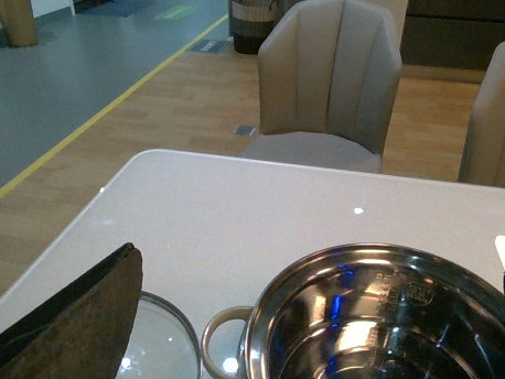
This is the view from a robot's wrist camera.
Say the move that gets the fingers lined up with the pot near <366, 335>. Report lengths in cm. -> right by 7.5; down by 28.5
Is the gripper going to be short of the pot near <366, 335> even after moving 10 centimetres in the direction it points? -> yes
